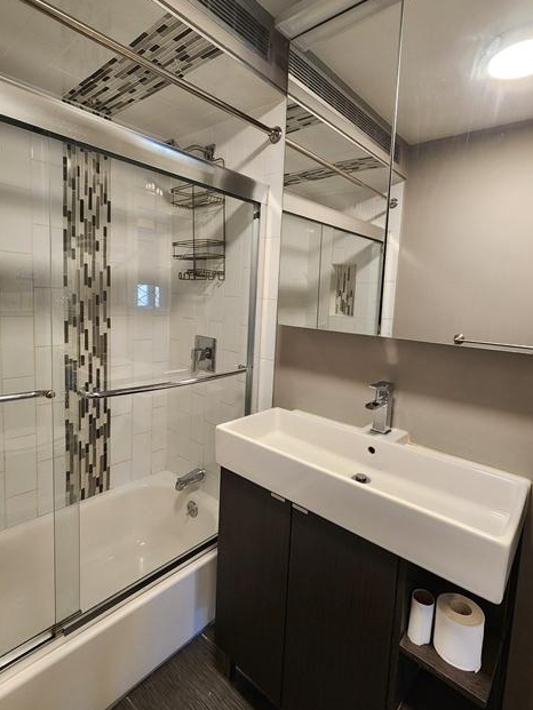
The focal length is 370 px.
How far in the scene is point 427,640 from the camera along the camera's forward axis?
990 mm

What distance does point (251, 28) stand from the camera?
1.36 metres

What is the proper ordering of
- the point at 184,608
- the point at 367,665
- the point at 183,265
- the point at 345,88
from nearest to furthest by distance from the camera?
1. the point at 367,665
2. the point at 345,88
3. the point at 184,608
4. the point at 183,265

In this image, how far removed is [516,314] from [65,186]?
170cm

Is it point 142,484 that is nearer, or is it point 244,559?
point 244,559

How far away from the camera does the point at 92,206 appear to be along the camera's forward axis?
1.72 metres

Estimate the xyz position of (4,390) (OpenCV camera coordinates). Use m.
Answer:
(-1.16, 0.15, 1.75)

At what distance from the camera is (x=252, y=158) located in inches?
67.5

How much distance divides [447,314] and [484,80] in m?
0.69

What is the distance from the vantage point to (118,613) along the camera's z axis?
1.39m

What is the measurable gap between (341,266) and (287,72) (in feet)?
2.82

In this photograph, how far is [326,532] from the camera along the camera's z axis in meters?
1.08

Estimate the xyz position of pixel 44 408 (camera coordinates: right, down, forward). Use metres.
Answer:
(-0.99, 0.23, 1.77)

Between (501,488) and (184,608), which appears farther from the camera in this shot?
(184,608)

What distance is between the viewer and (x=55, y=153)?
1383mm

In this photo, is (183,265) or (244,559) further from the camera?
(183,265)

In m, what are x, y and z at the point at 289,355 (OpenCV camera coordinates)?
(0.11, -0.01, 1.68)

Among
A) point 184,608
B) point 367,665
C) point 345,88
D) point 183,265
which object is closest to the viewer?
point 367,665

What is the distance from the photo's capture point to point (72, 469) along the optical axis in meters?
1.84

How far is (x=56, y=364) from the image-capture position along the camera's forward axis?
172 cm

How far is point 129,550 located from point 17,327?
1.18m

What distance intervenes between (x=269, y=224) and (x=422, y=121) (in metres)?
0.75

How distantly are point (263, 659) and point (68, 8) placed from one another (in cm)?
228
